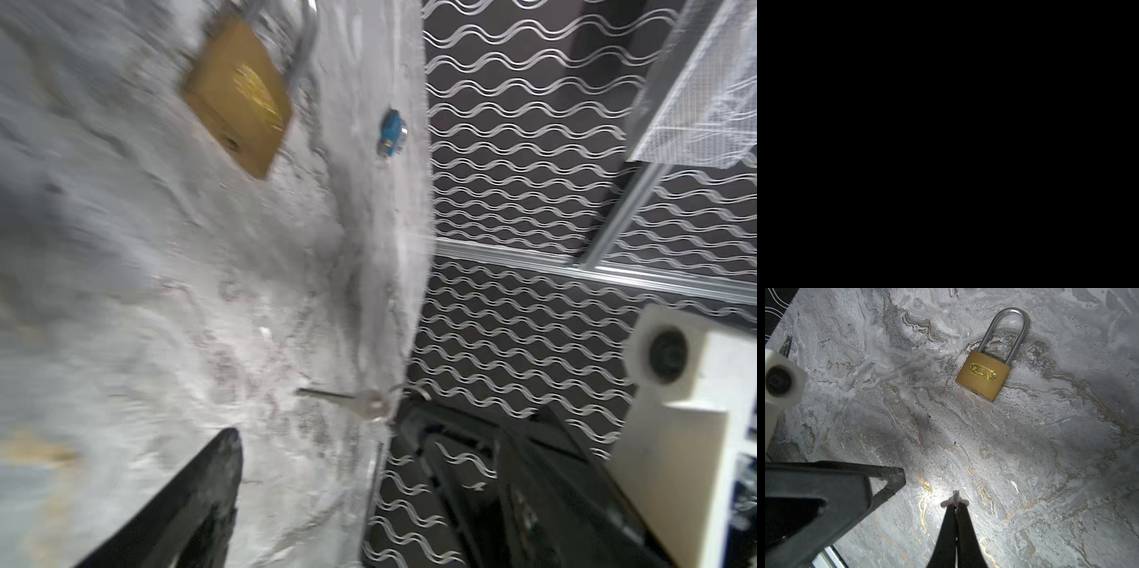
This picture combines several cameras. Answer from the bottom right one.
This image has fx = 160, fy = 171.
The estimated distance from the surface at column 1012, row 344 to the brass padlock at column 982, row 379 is 2.5 in.
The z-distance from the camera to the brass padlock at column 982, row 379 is 7.6 in.
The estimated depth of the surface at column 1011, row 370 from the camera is 7.9 in.
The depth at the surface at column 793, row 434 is 11.3 in.
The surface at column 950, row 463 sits 8.3 in from the camera.
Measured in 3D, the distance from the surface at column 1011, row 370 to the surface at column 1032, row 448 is 3.8 in.
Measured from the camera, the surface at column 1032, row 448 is 7.4 in away.
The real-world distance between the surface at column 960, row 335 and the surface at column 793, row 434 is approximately 13.0 in.
